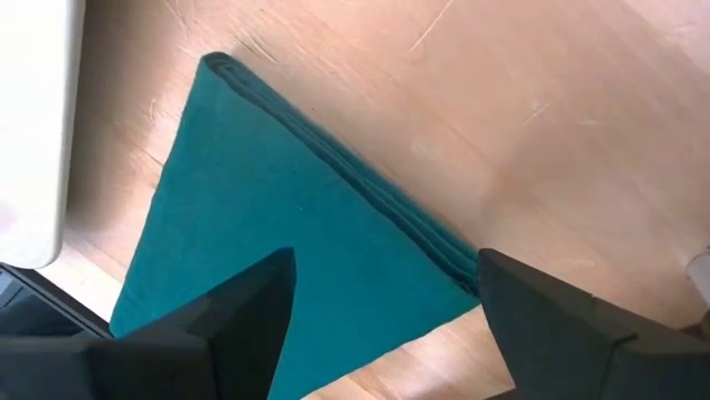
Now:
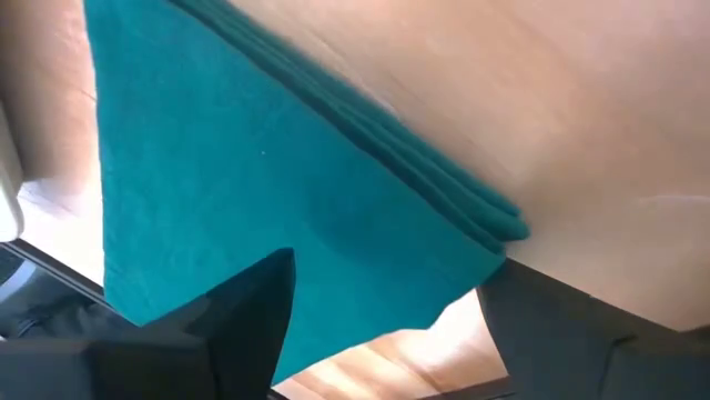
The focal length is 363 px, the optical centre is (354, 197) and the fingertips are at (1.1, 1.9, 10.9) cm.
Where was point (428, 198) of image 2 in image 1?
[422, 247]
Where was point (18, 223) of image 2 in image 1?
[54, 251]
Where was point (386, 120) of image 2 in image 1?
[394, 189]
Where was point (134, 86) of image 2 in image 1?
[205, 153]
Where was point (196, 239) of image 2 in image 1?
[218, 275]
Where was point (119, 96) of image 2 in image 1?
[189, 158]
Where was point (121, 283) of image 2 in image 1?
[132, 312]
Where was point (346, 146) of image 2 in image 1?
[367, 208]
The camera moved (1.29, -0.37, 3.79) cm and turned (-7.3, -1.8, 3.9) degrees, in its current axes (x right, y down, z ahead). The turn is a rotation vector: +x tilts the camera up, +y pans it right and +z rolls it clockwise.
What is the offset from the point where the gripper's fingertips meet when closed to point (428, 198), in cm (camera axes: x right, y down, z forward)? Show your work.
Same point in image 1: (422, 247)
Lens distortion: small
With the camera's turn undone = (422, 247) rotated by (7.3, 1.8, -3.9) degrees = (435, 196)
Disparity in x = 435 - 428 = 7 px, too small to triangulate
Depth by eye ~ 9.7 cm
Right of the camera = (x - centre x) * depth / focal length = (428 - 354) * 9.7 / 363 = 2.0 cm
Down from the camera = (y - centre y) * depth / focal length = (198 - 197) * 9.7 / 363 = 0.0 cm
Offset = (right, down, depth) - fingertips = (2.0, 0.0, 9.7) - (1.1, 1.9, 10.9) = (0.9, -1.9, -1.2) cm
If I closed now, would that point be between the fingertips? no
